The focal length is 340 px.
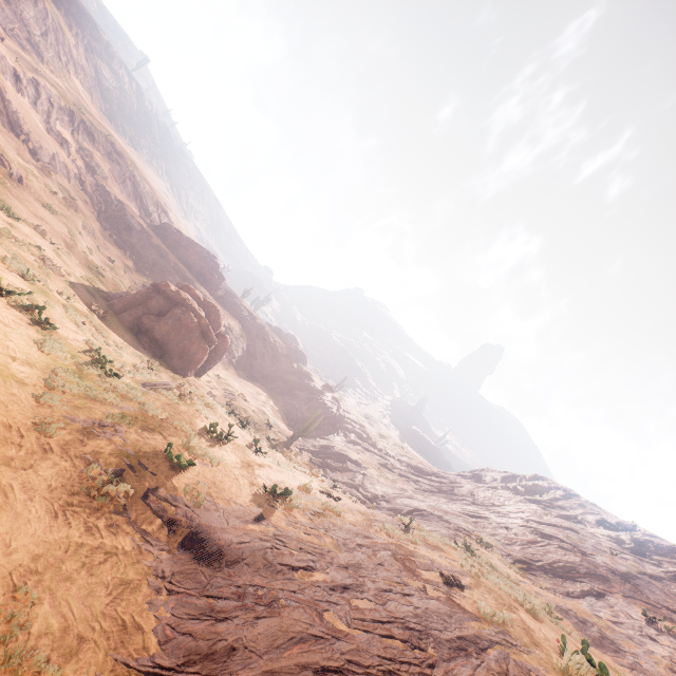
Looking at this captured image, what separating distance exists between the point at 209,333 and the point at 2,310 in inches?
602

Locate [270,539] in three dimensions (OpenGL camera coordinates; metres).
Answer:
(-1.45, -4.36, -7.32)

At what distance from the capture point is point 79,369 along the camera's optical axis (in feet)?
32.7

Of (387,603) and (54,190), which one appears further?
(54,190)

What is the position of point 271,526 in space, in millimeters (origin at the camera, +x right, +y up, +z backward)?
(-1525, -4356, -7809)

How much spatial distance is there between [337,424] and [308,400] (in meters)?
6.10

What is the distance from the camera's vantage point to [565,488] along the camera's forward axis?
1797 inches

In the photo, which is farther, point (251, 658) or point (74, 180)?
point (74, 180)

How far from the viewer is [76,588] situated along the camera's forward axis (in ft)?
15.2

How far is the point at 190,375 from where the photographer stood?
26625 mm

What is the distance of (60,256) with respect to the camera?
2138cm

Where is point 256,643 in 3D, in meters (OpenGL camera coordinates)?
(-1.17, -4.36, -4.82)

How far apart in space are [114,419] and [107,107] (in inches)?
3291

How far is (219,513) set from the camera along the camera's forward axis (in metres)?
7.39

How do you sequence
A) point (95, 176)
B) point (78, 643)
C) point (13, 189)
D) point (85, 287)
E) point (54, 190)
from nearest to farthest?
point (78, 643) → point (85, 287) → point (13, 189) → point (54, 190) → point (95, 176)

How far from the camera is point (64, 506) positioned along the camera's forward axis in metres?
5.57

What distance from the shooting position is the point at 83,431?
23.8 ft

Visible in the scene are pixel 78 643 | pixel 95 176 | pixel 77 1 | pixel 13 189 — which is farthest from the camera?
pixel 77 1

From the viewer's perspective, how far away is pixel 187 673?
430cm

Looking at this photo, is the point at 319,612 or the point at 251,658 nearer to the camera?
the point at 251,658

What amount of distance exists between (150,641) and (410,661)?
3.73m

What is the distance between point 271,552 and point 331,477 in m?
27.6

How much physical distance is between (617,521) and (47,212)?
60.5 meters
